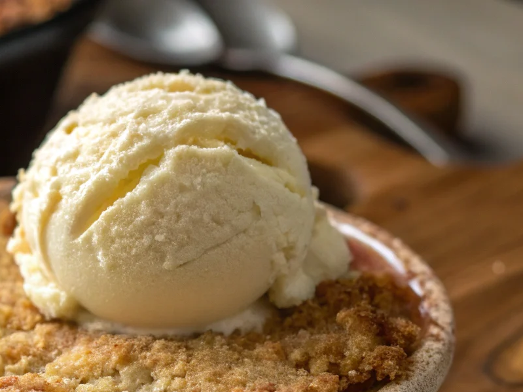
Which object lies further away from the lens, the scoop of vanilla ice cream or the spoon handle at [353, 97]?
[A] the spoon handle [B] the scoop of vanilla ice cream
[A]
Jaw opening for the scoop of vanilla ice cream?
[A] 13.2cm [B] 3.1cm [C] 1.5cm [D] 6.4cm
[D]
